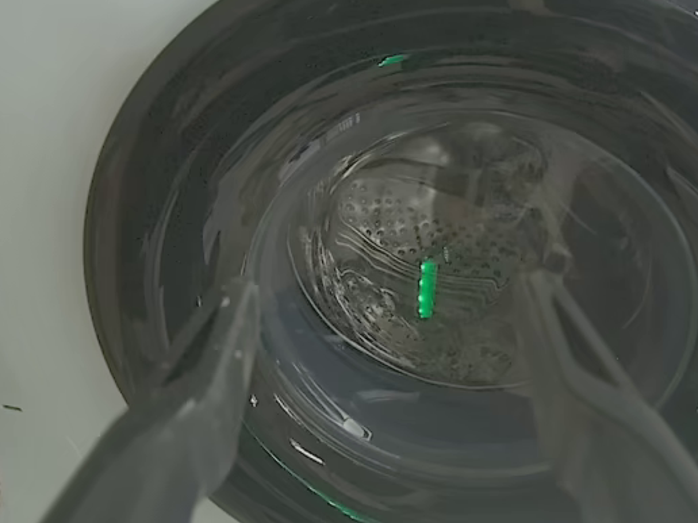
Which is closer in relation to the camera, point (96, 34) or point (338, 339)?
point (96, 34)

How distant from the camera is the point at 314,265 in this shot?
515 millimetres

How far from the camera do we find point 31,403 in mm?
632

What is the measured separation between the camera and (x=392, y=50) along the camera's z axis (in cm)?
35.4

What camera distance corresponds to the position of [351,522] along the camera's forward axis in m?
0.547

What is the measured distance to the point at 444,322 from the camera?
525 millimetres

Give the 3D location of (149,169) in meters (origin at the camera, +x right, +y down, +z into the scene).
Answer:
(-0.123, -0.058, 0.423)

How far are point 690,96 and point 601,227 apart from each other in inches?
4.83

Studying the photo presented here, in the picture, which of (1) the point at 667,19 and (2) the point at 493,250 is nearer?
(1) the point at 667,19

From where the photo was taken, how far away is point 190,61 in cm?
37.6

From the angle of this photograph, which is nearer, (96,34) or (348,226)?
(96,34)

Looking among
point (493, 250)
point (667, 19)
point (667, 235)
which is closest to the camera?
point (667, 19)

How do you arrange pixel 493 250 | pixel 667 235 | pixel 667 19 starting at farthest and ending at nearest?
pixel 493 250, pixel 667 235, pixel 667 19

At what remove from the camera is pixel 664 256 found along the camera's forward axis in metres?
0.416

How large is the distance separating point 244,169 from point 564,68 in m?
0.202

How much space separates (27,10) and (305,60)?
0.190 m

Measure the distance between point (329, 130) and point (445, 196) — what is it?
0.103m

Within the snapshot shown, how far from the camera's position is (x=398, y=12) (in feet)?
1.104

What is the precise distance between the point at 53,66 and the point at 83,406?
12.37 inches

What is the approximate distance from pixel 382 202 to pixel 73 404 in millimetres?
351

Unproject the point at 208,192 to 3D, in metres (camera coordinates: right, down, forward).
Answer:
(-0.088, -0.044, 0.432)

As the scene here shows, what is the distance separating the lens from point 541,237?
461mm

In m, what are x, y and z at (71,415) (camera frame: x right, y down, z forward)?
(-0.253, 0.141, 0.628)
